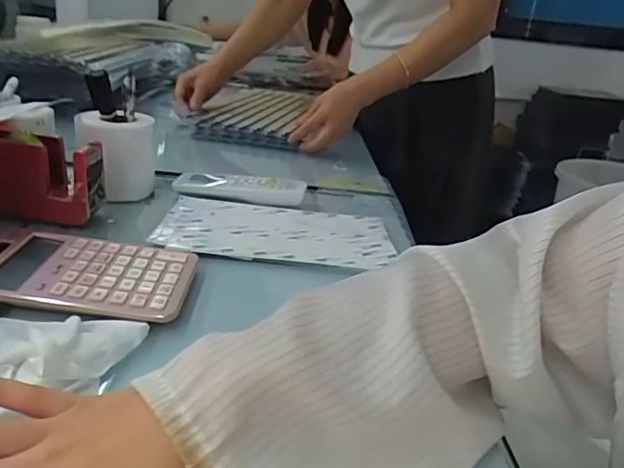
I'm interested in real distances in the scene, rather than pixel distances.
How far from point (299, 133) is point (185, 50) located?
0.83 meters

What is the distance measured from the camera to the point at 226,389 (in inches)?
9.32

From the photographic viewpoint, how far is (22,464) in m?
0.22

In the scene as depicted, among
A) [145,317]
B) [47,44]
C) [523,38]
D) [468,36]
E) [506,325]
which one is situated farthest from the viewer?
[523,38]

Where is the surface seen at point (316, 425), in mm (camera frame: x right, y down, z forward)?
(2, 90, 246)

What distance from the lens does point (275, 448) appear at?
9.29 inches

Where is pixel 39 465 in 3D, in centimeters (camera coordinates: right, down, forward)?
(-12.1, 10.3, 22.4)

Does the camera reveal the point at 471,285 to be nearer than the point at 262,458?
No

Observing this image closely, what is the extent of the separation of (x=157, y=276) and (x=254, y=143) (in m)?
0.51

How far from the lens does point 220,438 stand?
22.7 cm

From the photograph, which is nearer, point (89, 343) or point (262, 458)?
point (262, 458)

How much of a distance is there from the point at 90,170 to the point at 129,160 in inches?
4.04

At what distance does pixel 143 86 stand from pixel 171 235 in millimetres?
838

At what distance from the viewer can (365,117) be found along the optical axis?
87.7 cm

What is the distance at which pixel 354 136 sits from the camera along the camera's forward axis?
2.910 ft

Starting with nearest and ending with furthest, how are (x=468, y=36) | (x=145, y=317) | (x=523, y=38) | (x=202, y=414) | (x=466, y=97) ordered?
(x=202, y=414), (x=145, y=317), (x=468, y=36), (x=466, y=97), (x=523, y=38)

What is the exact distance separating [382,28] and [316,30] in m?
1.00

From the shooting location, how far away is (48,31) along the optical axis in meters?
1.32

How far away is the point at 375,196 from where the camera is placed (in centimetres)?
69.7

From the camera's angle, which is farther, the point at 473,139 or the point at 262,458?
the point at 473,139

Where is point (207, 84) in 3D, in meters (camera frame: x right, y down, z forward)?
(-0.201, -0.287, 0.991)

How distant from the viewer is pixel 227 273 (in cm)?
48.2

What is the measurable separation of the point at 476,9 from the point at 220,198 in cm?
49.6
